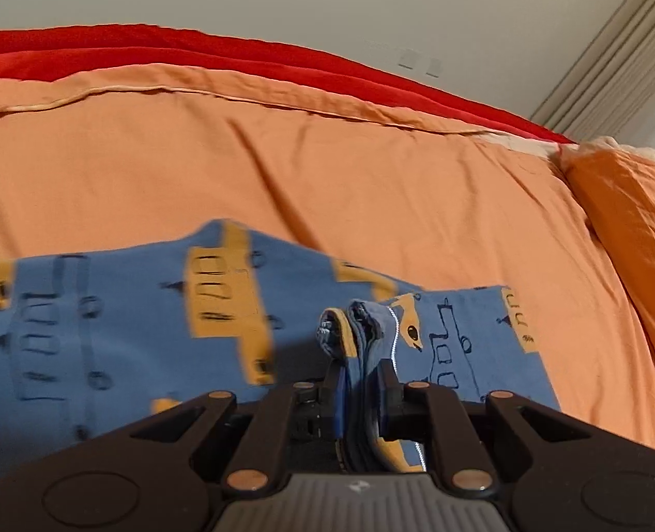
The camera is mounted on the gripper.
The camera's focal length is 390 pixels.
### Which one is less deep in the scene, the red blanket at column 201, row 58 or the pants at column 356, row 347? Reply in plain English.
The closer one is the pants.

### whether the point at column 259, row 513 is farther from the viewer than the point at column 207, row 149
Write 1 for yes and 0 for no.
0

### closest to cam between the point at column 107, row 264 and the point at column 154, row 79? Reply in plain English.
That's the point at column 107, row 264.

